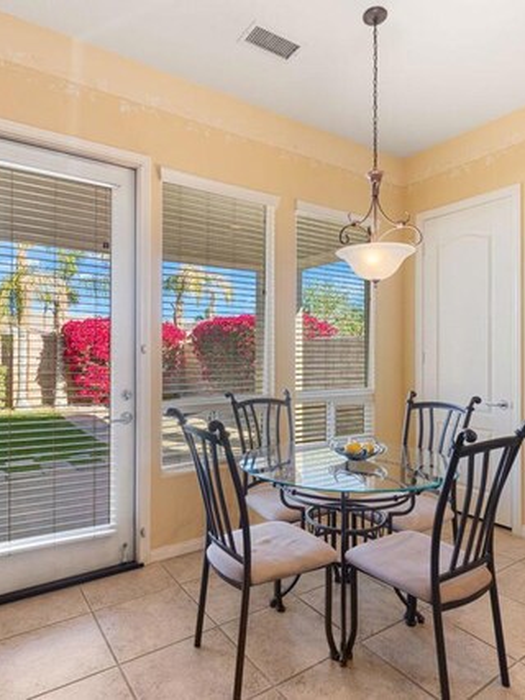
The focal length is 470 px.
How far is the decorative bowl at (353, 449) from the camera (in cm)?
240.6
